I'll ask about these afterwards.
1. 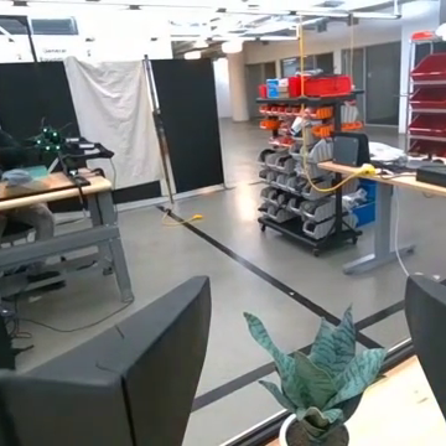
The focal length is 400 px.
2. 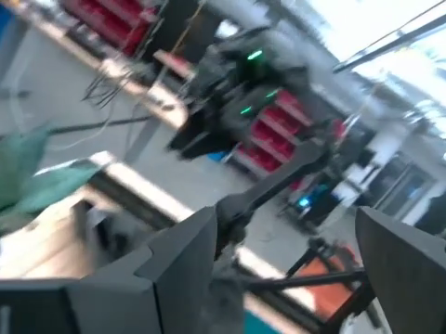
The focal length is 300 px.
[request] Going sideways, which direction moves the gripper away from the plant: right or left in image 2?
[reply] right
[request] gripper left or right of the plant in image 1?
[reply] left
